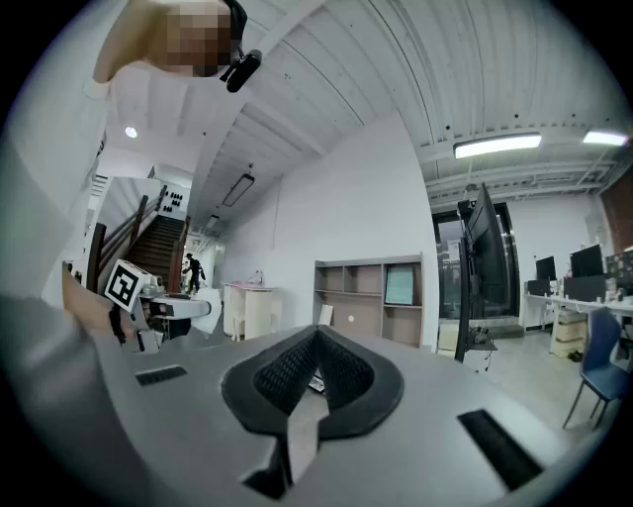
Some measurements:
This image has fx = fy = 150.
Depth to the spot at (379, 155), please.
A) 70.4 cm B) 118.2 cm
B
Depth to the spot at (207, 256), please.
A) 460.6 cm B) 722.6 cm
A
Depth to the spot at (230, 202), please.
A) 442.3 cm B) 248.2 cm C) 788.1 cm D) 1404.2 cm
B
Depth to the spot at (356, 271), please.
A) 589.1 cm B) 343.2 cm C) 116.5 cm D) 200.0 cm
C
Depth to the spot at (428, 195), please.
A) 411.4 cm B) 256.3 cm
B
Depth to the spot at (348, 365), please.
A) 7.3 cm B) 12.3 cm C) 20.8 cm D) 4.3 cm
A
